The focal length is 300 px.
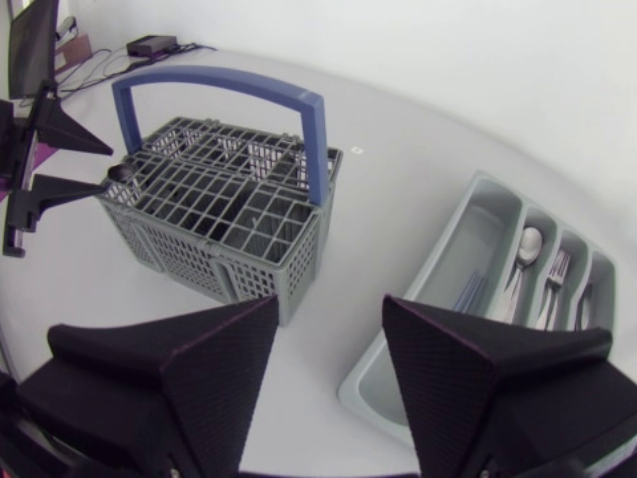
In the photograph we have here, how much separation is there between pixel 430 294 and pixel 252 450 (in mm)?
252

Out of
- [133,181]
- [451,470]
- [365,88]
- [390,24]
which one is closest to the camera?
[451,470]

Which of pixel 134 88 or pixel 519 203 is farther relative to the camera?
pixel 134 88

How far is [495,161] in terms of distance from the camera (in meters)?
0.508

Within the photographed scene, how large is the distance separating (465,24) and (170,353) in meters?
0.680

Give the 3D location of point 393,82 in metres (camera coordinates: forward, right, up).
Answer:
(0.632, 0.175, 0.369)

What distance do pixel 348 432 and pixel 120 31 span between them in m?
1.876

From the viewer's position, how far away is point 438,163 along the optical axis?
483 mm

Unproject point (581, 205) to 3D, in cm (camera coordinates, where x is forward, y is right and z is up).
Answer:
(45.3, 55.2, 6.3)

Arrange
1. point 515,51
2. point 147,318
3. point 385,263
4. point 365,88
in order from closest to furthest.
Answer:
point 147,318, point 385,263, point 515,51, point 365,88

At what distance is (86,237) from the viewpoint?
0.349m

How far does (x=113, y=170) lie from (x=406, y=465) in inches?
15.39

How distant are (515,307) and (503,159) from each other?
0.345m

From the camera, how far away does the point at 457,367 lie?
0.064m

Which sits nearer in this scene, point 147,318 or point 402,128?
point 147,318

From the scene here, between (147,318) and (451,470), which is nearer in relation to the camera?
(451,470)

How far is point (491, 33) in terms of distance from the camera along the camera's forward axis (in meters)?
0.423

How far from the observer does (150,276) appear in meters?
0.323

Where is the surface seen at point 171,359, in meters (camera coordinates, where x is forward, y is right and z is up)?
(0.051, -0.029, -0.024)

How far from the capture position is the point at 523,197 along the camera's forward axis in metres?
0.357

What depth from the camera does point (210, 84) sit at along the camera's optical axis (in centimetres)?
18.6

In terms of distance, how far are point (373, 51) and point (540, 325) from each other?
65.2 centimetres

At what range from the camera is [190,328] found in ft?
0.233
